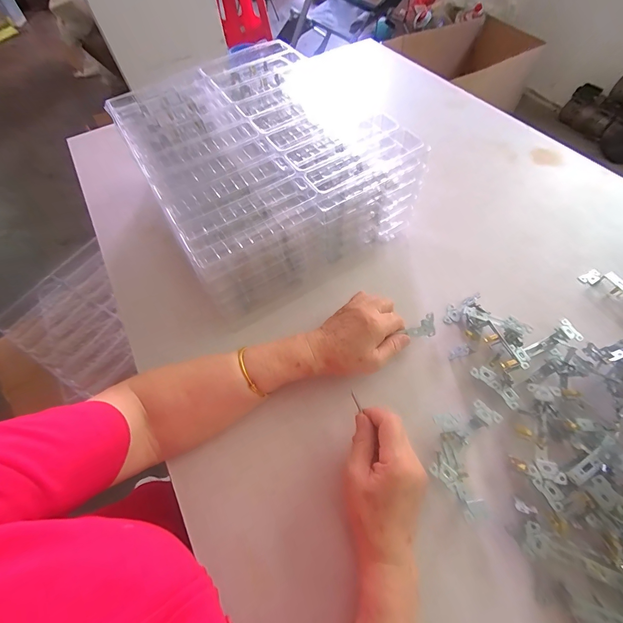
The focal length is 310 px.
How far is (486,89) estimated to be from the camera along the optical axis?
1.629 meters

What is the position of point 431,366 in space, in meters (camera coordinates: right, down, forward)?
(0.162, 0.074, 0.418)

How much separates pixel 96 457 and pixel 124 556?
82 mm

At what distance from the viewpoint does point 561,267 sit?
19.47 inches

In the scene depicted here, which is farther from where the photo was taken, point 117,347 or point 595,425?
point 117,347

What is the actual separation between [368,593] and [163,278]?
0.480m

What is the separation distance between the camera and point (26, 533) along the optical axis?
0.626 feet

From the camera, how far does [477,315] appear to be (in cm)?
43.0

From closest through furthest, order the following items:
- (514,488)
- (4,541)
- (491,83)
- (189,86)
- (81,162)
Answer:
1. (4,541)
2. (514,488)
3. (189,86)
4. (81,162)
5. (491,83)

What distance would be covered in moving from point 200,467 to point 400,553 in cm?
23.4

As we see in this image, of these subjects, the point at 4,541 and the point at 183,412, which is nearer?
the point at 4,541

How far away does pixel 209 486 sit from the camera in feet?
1.210

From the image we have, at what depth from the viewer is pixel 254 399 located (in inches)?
14.89

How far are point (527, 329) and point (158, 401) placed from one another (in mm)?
465

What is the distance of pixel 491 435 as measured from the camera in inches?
14.66

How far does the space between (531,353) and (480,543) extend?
9.59 inches

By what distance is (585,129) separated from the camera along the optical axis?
1906 millimetres

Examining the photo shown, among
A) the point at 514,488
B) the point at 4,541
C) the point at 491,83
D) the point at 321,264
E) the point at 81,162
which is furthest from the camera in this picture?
the point at 491,83

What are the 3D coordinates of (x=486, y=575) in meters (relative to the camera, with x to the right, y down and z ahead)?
(0.176, 0.266, 0.312)

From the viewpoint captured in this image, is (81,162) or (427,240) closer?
(427,240)

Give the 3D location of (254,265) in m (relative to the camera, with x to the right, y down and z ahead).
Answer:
(-0.070, -0.056, 0.376)

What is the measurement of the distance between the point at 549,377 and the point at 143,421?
1.626ft

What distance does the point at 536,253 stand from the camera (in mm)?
509
